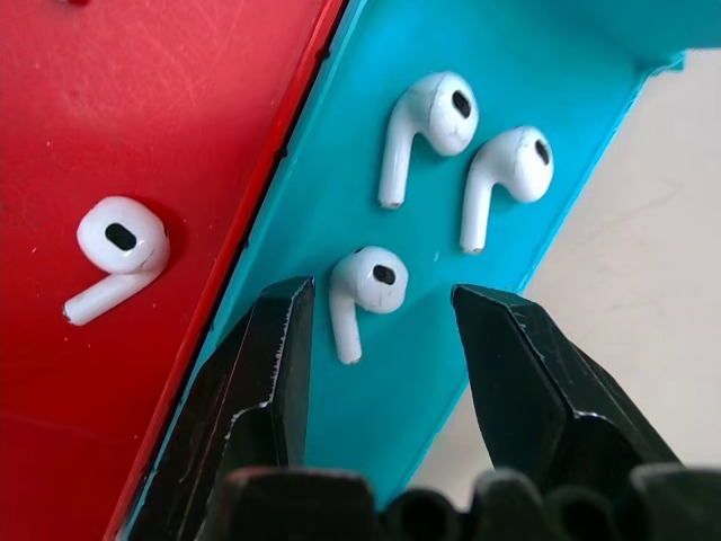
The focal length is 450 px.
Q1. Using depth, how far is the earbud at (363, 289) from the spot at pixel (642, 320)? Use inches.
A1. Roughly 3.3 inches.

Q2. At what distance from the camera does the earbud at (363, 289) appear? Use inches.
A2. It's roughly 3.7 inches from the lens.

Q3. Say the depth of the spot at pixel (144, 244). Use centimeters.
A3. It's 8.4 centimeters away.

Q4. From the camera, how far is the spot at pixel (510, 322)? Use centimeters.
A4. Its depth is about 7.8 centimeters.

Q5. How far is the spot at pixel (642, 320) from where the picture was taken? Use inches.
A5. 4.8 inches.

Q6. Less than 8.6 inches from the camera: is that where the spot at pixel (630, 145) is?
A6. Yep

